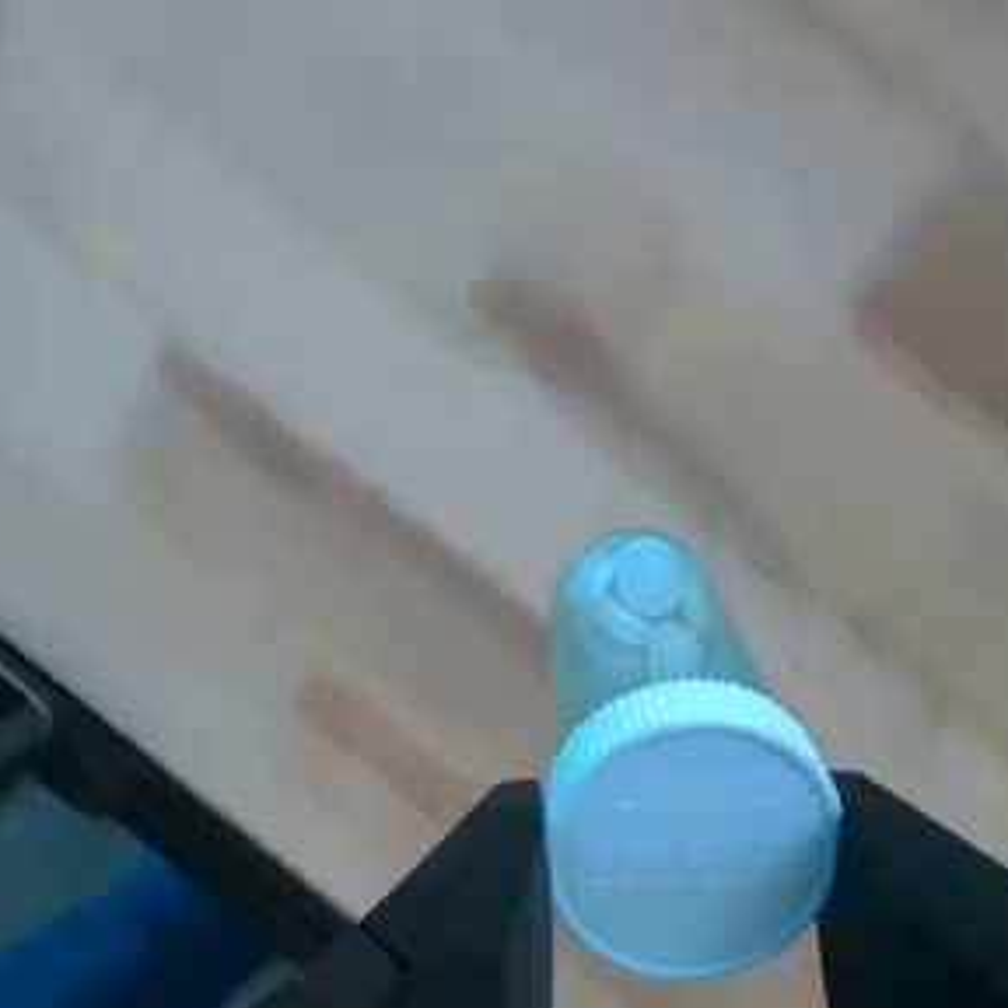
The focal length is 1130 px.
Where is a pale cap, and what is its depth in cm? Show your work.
Location: (687, 831)
Edges: (691, 680), (691, 974)
Span in the image = 974 − 680 = 294 px
True span ≈ 2.6 cm
Distance = focal length × true span / span in the image = 1130 × 2.6 / 294 = 10.0 cm
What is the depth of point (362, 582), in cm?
25.8
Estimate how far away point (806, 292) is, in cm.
22.1
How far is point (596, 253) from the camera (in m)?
0.228
